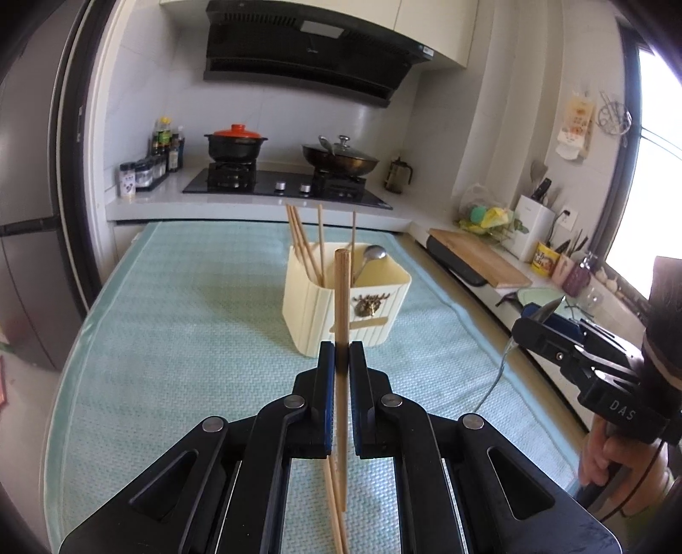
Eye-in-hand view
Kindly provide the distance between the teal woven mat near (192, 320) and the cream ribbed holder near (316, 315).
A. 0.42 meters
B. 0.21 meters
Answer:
B
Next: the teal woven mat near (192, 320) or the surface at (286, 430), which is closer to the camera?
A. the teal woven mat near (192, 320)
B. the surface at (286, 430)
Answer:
B
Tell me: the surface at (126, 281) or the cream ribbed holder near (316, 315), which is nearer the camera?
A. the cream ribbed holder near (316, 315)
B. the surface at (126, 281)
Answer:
A
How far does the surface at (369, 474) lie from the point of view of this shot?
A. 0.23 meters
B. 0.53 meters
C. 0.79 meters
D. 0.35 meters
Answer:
A
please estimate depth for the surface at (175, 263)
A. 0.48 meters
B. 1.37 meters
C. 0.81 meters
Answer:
A
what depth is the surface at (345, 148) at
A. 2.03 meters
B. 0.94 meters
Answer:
B
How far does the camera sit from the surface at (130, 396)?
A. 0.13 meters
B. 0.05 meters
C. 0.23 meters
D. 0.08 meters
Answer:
C
